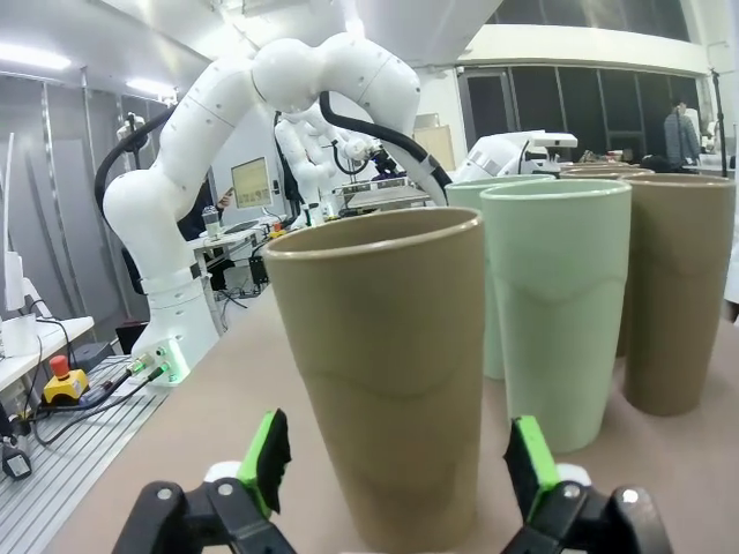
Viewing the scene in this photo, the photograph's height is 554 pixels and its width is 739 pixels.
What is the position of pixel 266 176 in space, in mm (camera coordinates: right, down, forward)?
(-773, -864, 2923)

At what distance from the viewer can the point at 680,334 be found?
0.208 metres

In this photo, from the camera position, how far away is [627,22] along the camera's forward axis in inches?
178.40

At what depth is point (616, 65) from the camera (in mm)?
4756

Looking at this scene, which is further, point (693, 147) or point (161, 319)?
point (693, 147)

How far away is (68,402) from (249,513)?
82.4 cm

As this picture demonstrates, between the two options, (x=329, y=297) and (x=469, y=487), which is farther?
(x=469, y=487)

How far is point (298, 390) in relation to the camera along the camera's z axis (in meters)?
0.374

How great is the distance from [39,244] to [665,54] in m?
8.491

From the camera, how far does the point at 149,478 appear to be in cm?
26.5

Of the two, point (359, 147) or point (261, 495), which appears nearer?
point (261, 495)

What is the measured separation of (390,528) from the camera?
0.174 m

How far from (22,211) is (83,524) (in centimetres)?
345.5

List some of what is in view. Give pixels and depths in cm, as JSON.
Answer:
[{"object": "red emergency-stop button", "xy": [59, 366], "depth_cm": 65.2}]

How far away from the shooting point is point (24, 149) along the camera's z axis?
2.349 metres

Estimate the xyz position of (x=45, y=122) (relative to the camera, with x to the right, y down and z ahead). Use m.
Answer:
(-2.774, -1.447, 2.526)

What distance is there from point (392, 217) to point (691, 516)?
0.232m

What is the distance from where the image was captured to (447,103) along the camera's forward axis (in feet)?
16.777
